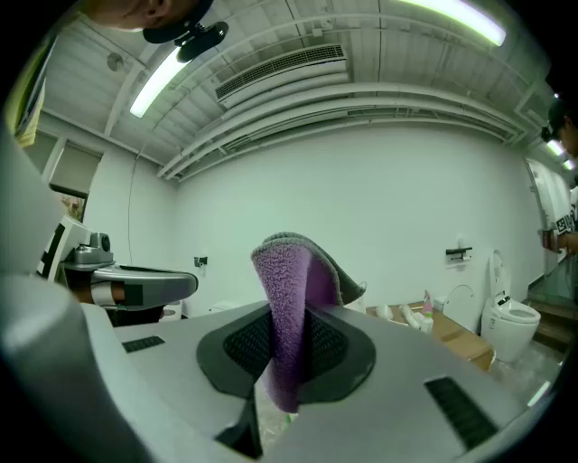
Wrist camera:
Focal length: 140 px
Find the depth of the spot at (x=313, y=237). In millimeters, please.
1252
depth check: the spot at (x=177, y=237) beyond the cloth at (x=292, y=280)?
Yes
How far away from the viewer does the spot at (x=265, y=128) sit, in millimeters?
1424
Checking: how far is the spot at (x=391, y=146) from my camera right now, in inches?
43.9
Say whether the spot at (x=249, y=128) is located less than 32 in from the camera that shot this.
No
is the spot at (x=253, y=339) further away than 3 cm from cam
Yes
